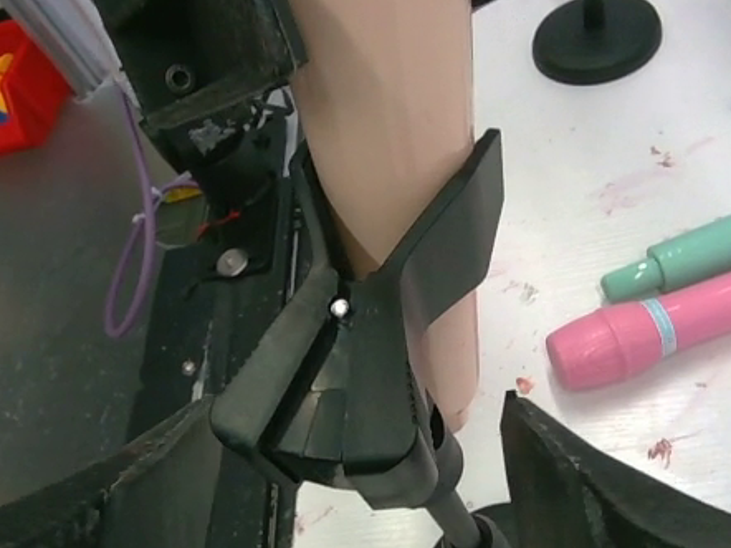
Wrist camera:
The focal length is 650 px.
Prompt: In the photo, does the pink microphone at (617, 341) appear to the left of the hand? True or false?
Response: false

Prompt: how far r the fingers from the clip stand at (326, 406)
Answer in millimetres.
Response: about 33 millimetres

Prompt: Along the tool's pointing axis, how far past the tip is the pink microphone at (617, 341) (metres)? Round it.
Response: about 0.16 metres

